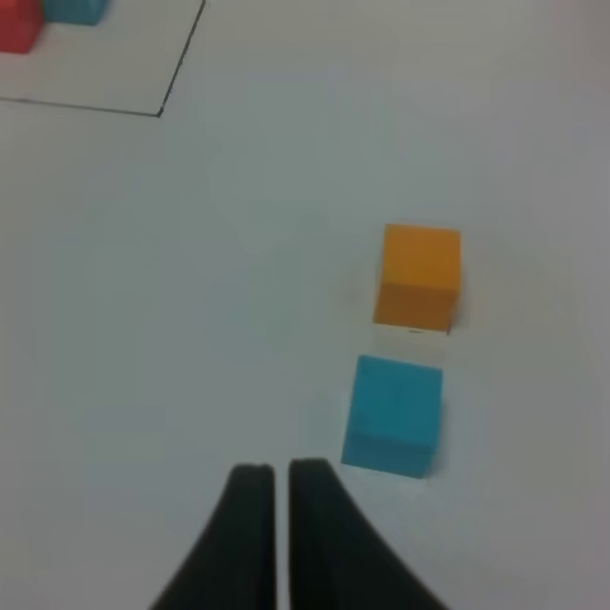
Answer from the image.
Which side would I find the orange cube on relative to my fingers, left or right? It's right for the orange cube.
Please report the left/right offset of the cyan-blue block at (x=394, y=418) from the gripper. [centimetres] Estimate: 6.5 cm right.
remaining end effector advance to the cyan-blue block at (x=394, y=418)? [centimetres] Approx. 20.6 cm.
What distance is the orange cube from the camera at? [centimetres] Roughly 39.2 cm from the viewpoint.
